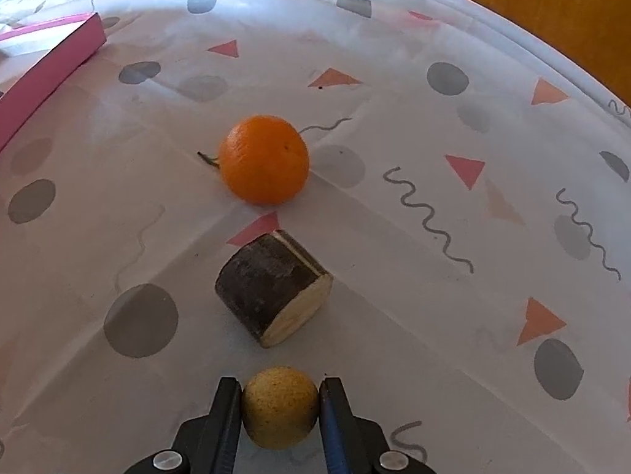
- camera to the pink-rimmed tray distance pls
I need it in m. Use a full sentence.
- The pink-rimmed tray lies at roughly 0.251 metres from the camera.
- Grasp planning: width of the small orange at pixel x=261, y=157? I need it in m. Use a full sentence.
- Side to side, the width of the small orange at pixel x=261, y=157 is about 0.039 metres.
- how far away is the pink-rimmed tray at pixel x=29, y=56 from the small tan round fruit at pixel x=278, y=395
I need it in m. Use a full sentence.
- Taking depth into account, the small tan round fruit at pixel x=278, y=395 and the pink-rimmed tray at pixel x=29, y=56 are 0.374 metres apart.
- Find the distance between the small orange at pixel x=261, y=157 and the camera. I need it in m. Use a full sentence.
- Measured from the camera, the small orange at pixel x=261, y=157 is 0.147 metres away.
